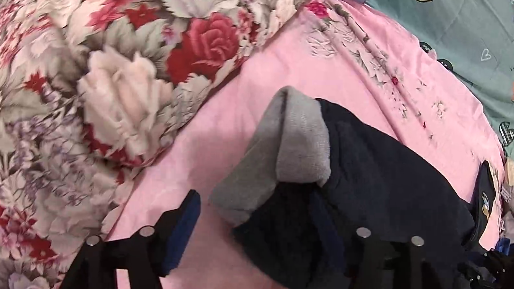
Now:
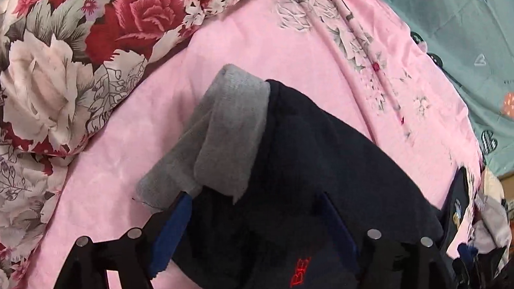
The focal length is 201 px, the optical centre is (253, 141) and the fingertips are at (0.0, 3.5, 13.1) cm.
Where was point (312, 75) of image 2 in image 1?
[344, 95]
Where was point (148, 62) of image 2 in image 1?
[211, 87]
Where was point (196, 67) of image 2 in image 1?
[250, 94]
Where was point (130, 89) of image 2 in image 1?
[195, 110]
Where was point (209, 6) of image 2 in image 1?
[256, 39]
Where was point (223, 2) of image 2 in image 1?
[265, 35]
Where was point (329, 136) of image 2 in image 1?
[368, 143]
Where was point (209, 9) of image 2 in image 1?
[255, 42]
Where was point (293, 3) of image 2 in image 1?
[317, 32]
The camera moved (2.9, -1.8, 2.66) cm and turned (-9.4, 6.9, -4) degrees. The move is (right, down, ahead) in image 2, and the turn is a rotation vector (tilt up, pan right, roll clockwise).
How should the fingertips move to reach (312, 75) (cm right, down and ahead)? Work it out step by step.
Match in image 1: (344, 95)
Lens distortion: too large to triangulate
Depth ~ 21.2 cm
Right of the camera ~ 6.7 cm
Down from the camera ~ -7.4 cm
From the fingertips = (right, down, depth) - fingertips = (6.7, -7.4, 21.2) - (0.0, 3.5, 13.1) = (6.7, -10.9, 8.1) cm
Is that point where the fingertips would close? no
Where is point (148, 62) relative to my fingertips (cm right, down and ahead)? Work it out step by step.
Match in image 1: (211, 87)
Lens distortion: too large to triangulate
Depth ~ 13.6 cm
Right of the camera ~ -8.5 cm
Down from the camera ~ -6.3 cm
From the fingertips = (right, down, depth) - fingertips = (-8.5, -6.3, 13.6) - (0.0, 3.5, 13.1) = (-8.5, -9.8, 0.5) cm
Is that point where the fingertips would close? no
